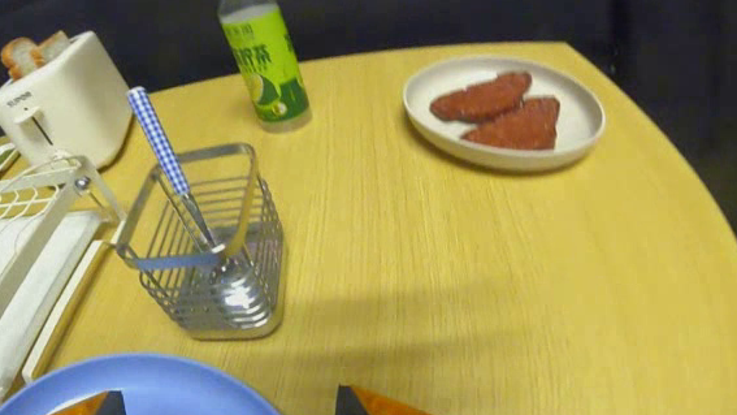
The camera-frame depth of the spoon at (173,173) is 24.5 cm.
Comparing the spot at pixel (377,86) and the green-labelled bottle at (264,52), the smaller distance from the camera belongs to the green-labelled bottle at (264,52).
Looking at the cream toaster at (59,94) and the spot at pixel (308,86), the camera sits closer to the cream toaster at (59,94).
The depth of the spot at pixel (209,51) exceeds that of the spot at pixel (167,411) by 41.4 cm.
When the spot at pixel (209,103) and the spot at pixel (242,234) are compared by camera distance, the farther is the spot at pixel (209,103).
